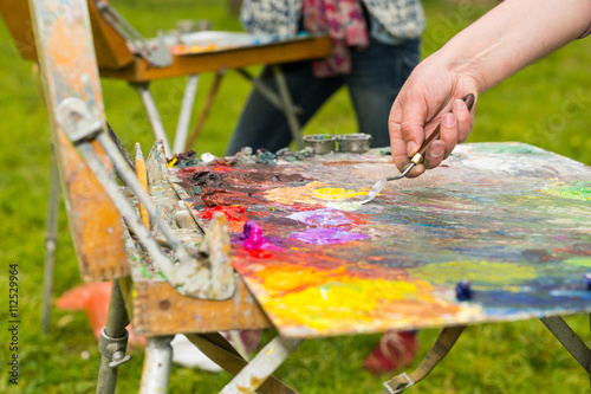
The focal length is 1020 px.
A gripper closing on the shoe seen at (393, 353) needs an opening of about 0.11 metres.
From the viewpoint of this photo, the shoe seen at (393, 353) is 2.95 metres away.
